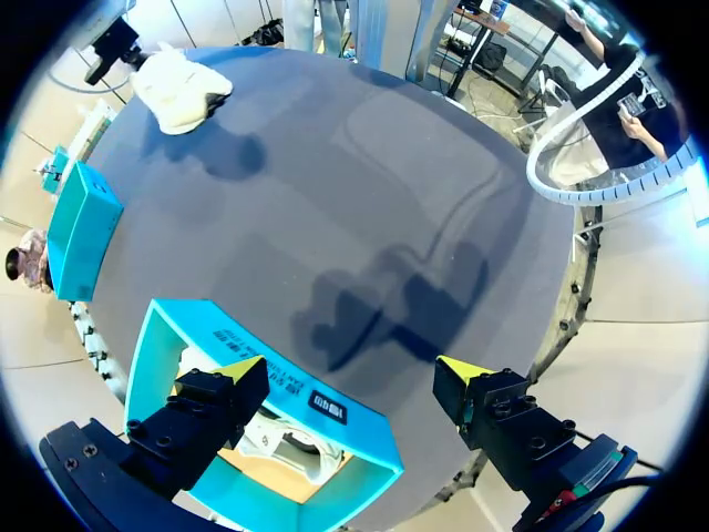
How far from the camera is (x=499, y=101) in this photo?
1.334 metres

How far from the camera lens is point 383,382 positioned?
13.54 inches

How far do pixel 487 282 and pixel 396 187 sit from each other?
9.15 inches

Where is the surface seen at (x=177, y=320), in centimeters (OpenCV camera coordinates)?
(-21.1, 6.0, 22.1)

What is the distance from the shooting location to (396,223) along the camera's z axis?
14.77 inches

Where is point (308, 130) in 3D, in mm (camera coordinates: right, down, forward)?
(-87, -277, 396)

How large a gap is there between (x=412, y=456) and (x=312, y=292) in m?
0.357

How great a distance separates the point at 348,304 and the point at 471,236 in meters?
0.245

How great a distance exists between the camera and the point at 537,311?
1.186 feet

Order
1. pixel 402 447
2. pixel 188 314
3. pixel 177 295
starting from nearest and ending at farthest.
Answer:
1. pixel 188 314
2. pixel 402 447
3. pixel 177 295

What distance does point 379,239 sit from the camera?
0.371 meters

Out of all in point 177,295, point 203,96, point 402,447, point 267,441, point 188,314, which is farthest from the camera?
point 177,295

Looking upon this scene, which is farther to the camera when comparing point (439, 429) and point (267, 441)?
point (439, 429)

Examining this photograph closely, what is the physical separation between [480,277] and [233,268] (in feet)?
1.396

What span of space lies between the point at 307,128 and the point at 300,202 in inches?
6.65

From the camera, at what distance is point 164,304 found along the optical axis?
0.227m

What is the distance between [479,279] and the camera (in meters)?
0.367

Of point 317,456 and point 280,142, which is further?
point 280,142

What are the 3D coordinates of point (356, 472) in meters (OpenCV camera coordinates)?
(0.006, 0.324, 0.273)

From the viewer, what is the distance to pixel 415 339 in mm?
353

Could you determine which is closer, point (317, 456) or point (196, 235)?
point (317, 456)

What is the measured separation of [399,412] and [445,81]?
215.0cm

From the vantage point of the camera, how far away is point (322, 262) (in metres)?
0.365
